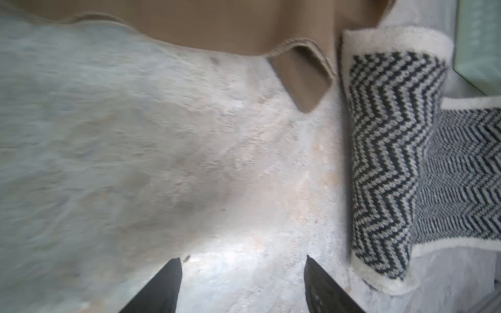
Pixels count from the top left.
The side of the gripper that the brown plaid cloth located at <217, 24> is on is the left.
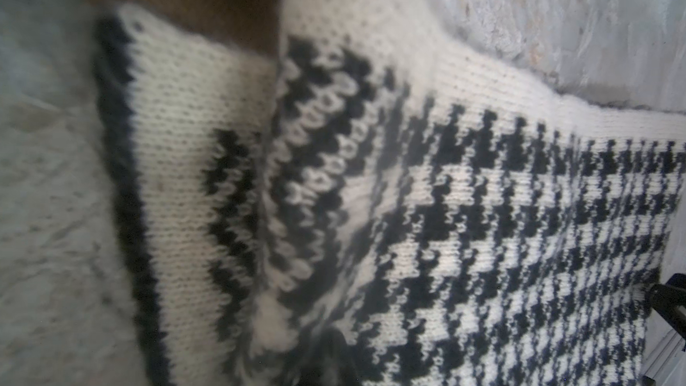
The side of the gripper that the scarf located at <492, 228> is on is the right.
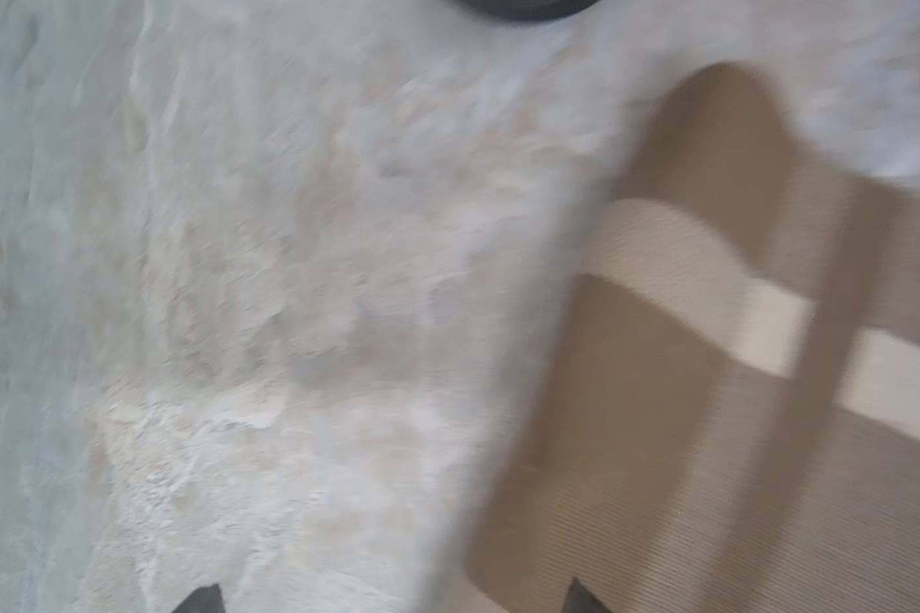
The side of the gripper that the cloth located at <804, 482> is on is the right.
